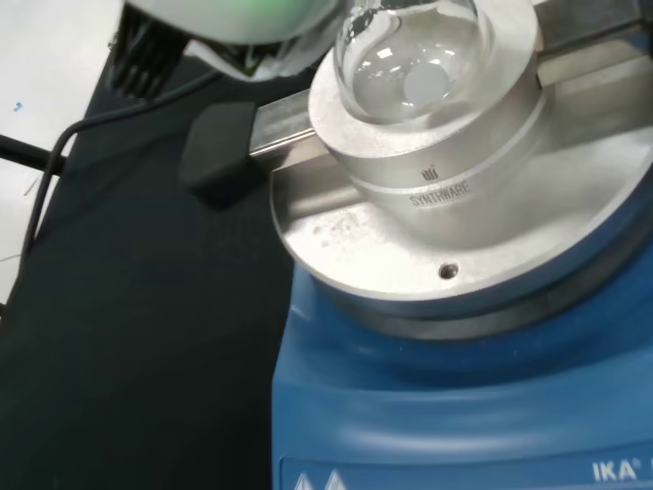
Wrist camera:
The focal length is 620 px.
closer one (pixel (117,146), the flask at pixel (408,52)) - the flask at pixel (408,52)
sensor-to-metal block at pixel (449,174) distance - 19.0 cm
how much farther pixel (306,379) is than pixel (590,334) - 3.7 cm
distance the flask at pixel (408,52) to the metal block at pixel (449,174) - 4.4 cm
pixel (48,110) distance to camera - 259.1 cm
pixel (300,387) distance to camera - 22.8 cm
